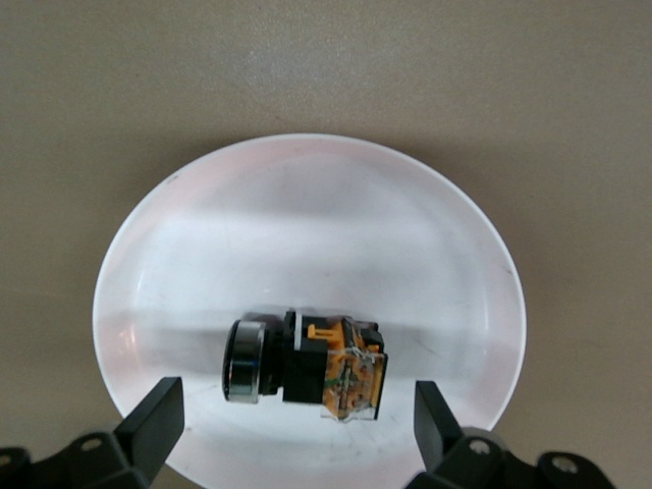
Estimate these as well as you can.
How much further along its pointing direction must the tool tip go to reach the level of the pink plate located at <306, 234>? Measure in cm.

1.6 centimeters

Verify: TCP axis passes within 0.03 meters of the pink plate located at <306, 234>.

no

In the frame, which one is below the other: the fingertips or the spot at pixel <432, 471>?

the spot at pixel <432, 471>

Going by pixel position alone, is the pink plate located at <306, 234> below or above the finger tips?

above

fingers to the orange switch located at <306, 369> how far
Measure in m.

0.011 meters

